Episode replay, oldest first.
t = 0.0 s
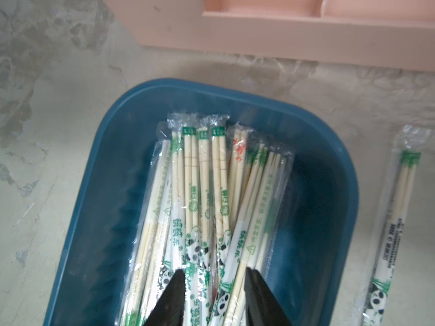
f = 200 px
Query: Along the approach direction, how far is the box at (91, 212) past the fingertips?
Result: approximately 5.6 cm
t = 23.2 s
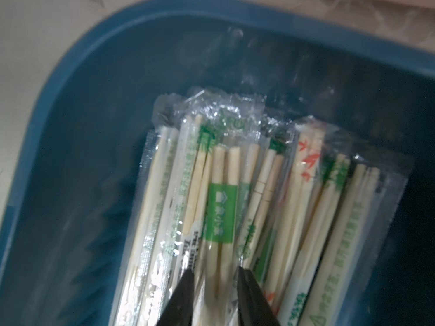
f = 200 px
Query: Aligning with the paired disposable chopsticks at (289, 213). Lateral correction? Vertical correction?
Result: right 3.6 cm, up 2.7 cm
